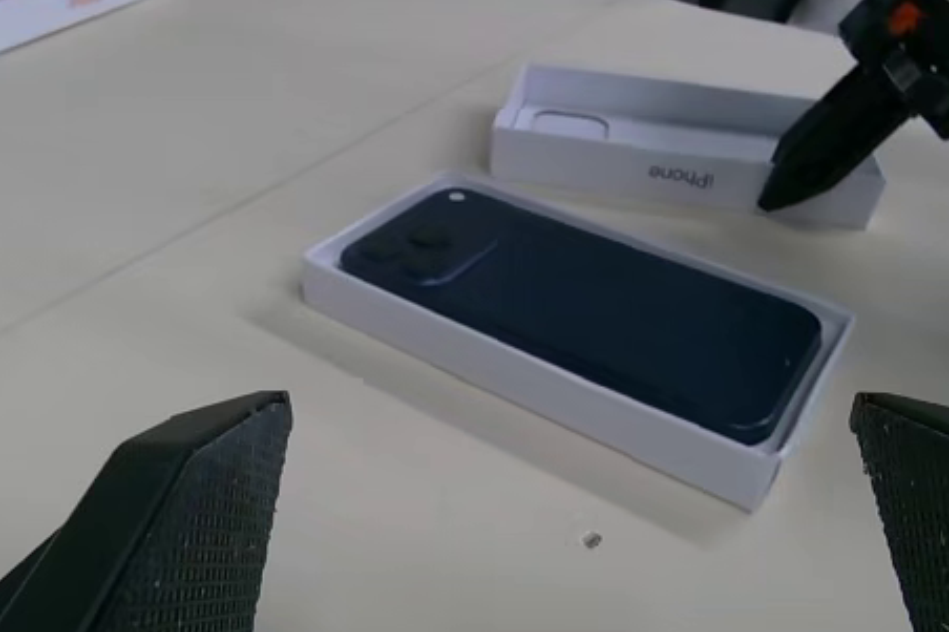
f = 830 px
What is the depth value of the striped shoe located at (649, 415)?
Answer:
I can't spot any striped shoe.
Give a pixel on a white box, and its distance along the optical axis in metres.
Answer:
(435, 336), 0.269 m
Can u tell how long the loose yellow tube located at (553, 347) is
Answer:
This photo doesn't show any loose yellow tube.
